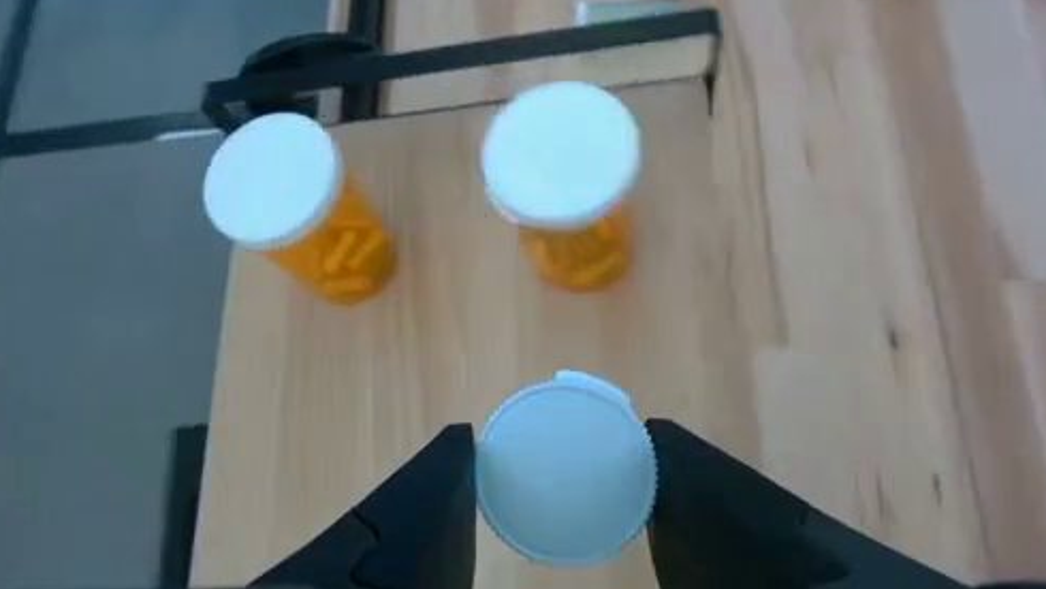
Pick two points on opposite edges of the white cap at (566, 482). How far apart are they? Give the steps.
Physical size ≈ 2.8 cm
Edge pixels: (566, 370), (566, 566)
Size in the image = 566 - 370 = 196 px
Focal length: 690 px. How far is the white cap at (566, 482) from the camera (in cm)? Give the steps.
Distance from the camera = focal length × physical size / size in the image = 690 × 2.8 / 196 = 9.9 cm
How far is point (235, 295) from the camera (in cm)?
27.6
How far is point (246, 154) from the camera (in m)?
0.212
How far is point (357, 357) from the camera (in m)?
0.257
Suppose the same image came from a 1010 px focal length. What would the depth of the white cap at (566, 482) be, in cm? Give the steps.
Distance from the camera = focal length × physical size / size in the image = 1010 × 2.8 / 196 = 14.4 cm
